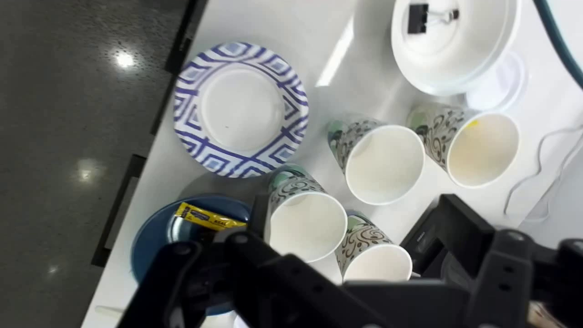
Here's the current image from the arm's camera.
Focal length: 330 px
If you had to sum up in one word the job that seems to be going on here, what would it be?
Tidying

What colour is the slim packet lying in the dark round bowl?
The packet is mostly yellow.

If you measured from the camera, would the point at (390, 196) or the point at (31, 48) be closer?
point at (390, 196)

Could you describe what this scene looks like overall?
A robot gripper is held over a pale tabletop scattered with disposable tableware, including several patterned cups and a round dish with a geometric border. A dark blue bowl holding a yellow packet sits near the gripper, and a white container with small items in it is at the top. A dark, shiny floor is visible beyond the table's edge.

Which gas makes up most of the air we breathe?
Nitrogen

